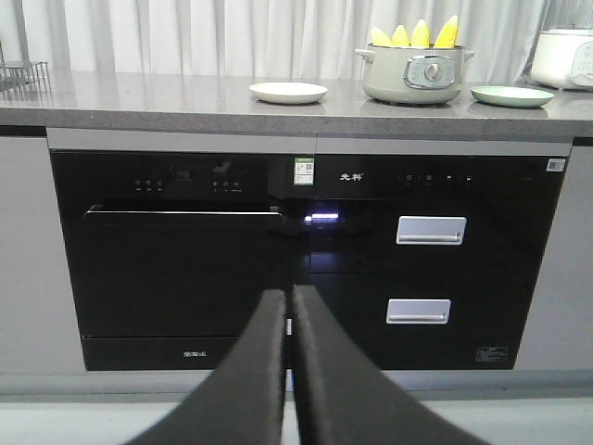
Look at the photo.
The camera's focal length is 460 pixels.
Is the pot at pixel [400, 74] small enough across to fit a 11 in opening?
yes
What's the end-to-end length of the pot at pixel [400, 74]? Report lengths in inches.
Somewhere around 9.1 in.
camera to the pot at pixel [400, 74] distance pls
Report lengths in inches.
The camera is 42.8 in from the pot at pixel [400, 74].
What's the straight distance from the cream plate at pixel [507, 99] over to the pot at pixel [400, 74]? Report lengths in inches.
About 10.9 in apart.
